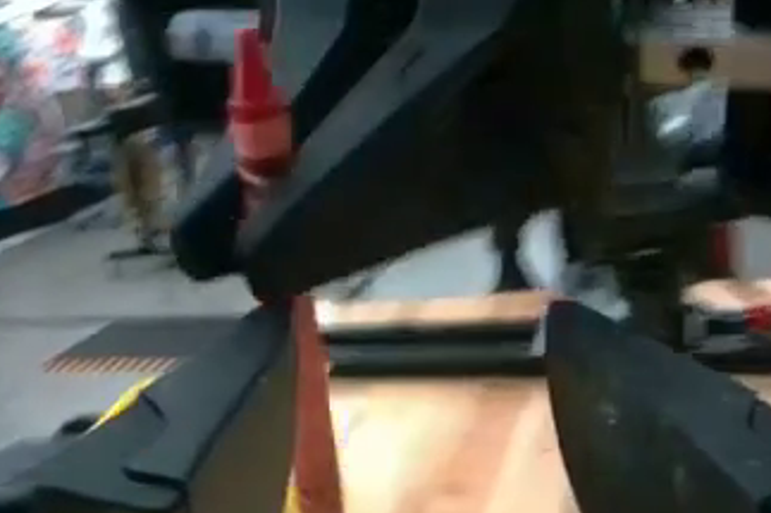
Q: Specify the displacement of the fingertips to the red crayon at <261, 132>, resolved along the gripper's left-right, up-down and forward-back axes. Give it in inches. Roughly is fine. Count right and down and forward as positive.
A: [-1, -1, 1]
